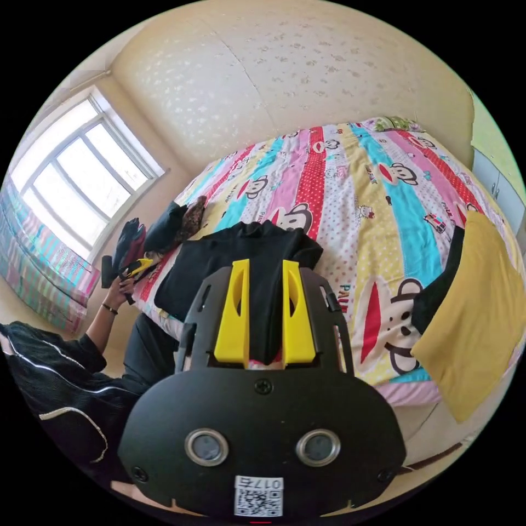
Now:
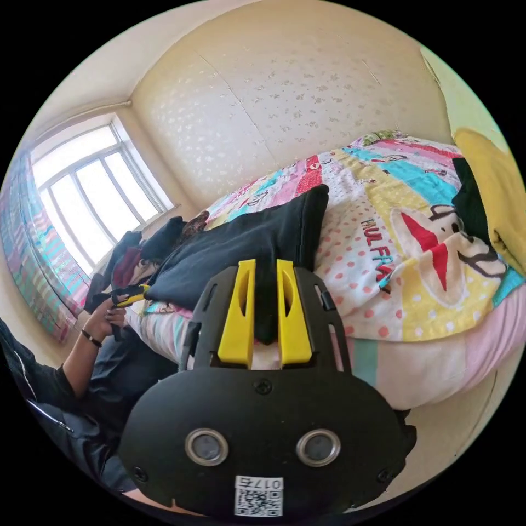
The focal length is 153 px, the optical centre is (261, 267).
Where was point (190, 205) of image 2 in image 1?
[180, 167]
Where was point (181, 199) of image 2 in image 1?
[171, 162]
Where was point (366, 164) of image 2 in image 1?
[373, 174]
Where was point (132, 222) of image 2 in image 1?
[122, 195]
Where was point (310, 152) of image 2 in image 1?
[315, 122]
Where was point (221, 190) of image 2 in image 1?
[215, 153]
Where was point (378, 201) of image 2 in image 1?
[364, 258]
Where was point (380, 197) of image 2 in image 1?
[368, 251]
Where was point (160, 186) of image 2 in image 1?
[148, 152]
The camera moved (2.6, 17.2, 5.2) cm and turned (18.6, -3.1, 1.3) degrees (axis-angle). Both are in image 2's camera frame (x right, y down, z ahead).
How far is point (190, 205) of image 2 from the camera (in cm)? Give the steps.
Same point in image 1: (180, 167)
Lens distortion: too large to triangulate
Estimated depth ≈ 174.8 cm
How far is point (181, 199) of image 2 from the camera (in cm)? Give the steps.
Same point in image 1: (171, 162)
Lens distortion: too large to triangulate
Estimated depth ≈ 165.8 cm
